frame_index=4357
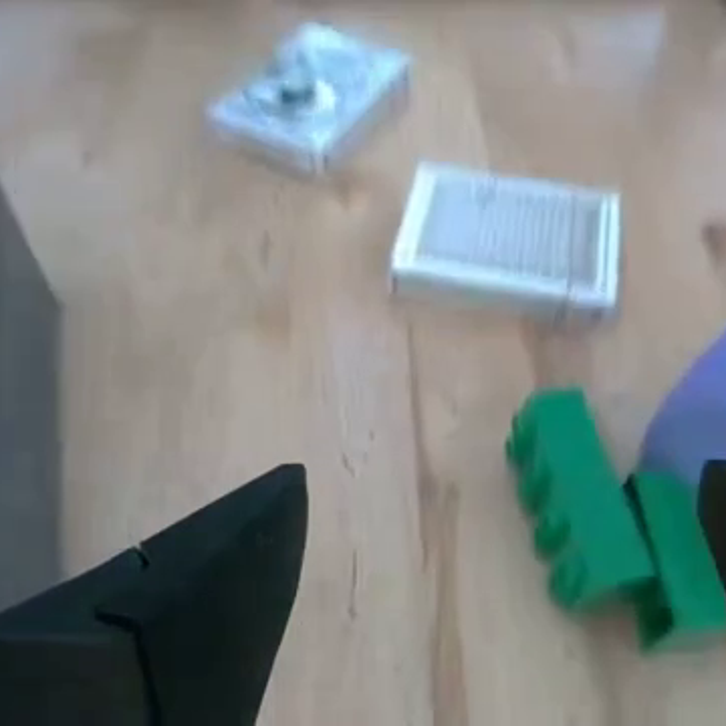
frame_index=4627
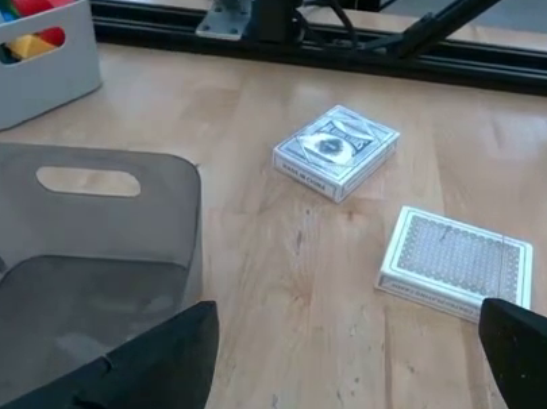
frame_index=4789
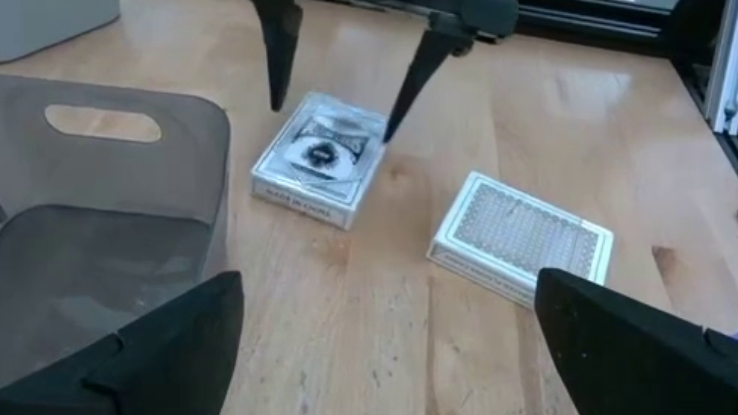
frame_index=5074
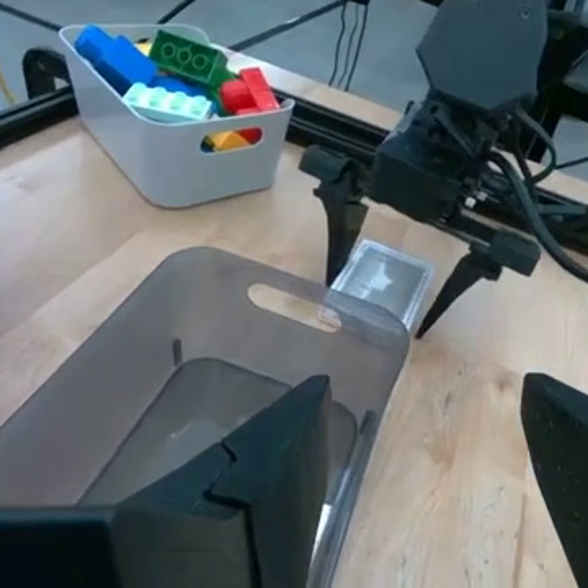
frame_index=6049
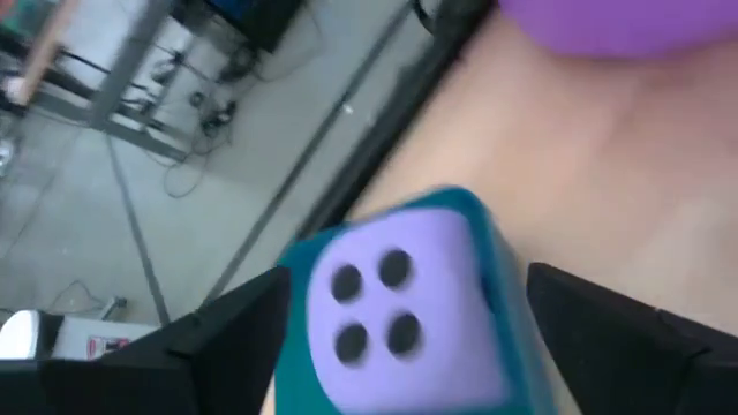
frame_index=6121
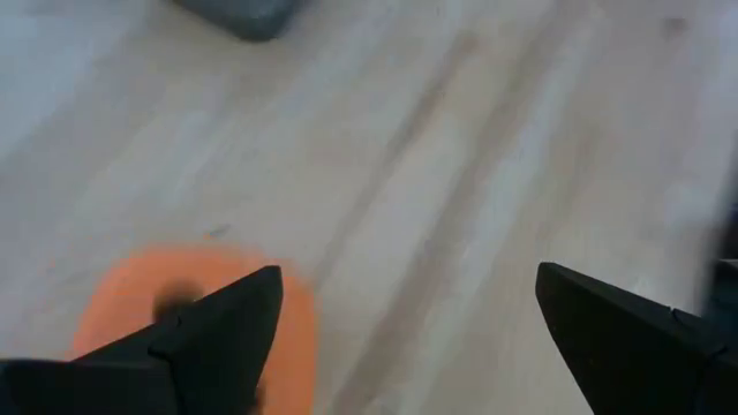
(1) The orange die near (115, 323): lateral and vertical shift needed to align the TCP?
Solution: left by 14.6 centimetres; down by 6.7 centimetres
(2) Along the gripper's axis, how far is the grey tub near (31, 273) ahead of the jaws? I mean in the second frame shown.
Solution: 14.9 centimetres
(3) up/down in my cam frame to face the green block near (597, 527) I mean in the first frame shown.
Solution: down
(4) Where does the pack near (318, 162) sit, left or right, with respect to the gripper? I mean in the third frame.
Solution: left
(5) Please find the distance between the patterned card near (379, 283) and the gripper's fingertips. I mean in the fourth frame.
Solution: 31.0 centimetres
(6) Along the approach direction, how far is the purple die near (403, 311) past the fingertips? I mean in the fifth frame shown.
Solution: 1.8 centimetres
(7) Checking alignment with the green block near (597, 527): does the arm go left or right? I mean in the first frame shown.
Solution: right
